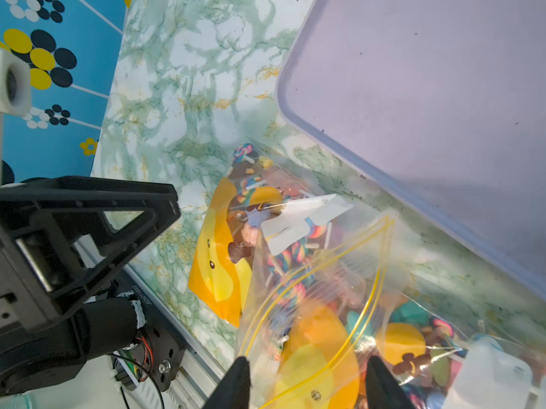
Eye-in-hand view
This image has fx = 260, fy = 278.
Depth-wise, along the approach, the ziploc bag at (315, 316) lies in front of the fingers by 7.7 cm.
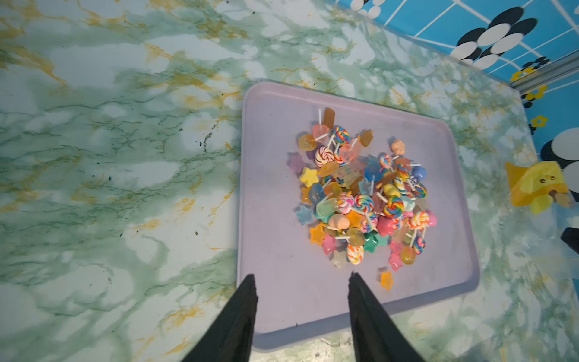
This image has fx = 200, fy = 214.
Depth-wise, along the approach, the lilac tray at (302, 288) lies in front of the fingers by 8.6 cm.
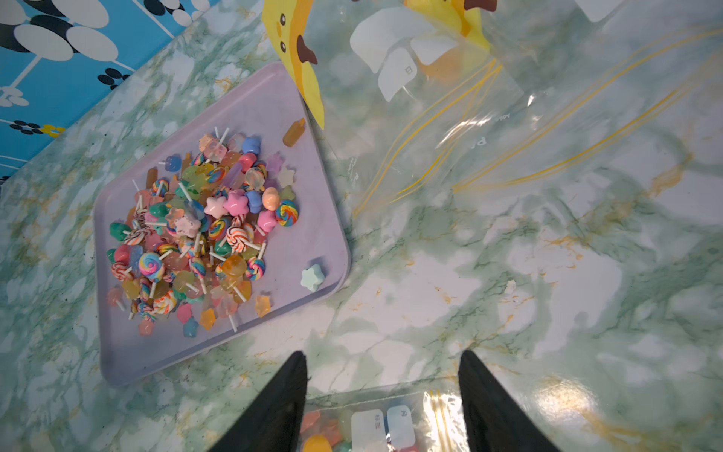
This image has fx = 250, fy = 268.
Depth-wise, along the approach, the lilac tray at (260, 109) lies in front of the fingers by 27.3 cm.
